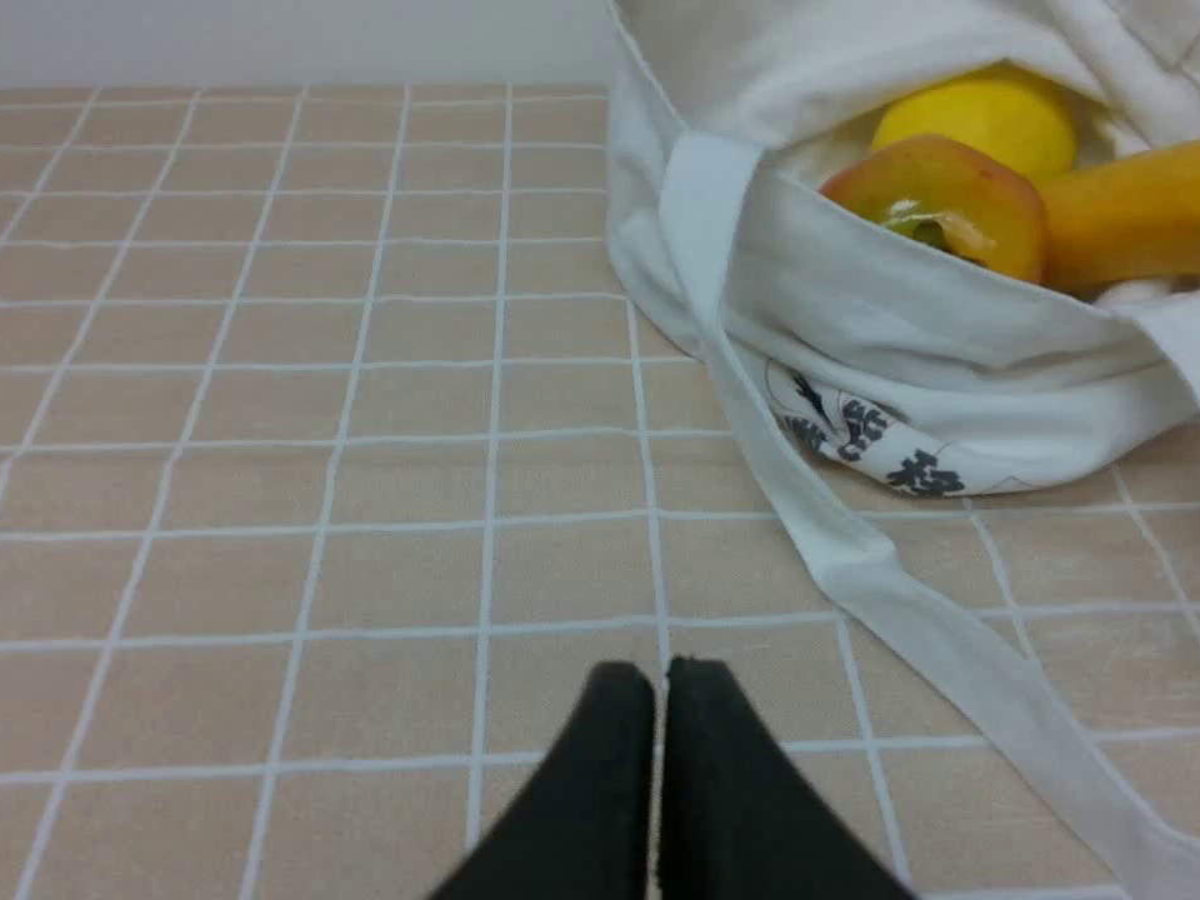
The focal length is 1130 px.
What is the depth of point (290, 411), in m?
0.366
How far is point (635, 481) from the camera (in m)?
0.344
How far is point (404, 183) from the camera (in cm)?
47.8
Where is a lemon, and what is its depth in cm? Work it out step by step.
Position in the image: (1001, 110)
Opposite edges: (900, 99), (1075, 133)
Size in the image = sqrt((1075 - 900)^2 + (133 - 99)^2) = 178 px
True size ≈ 6.3 cm
Depth = focal length * true size / size in the image = 1130 * 6.3 / 178 = 40.0 cm
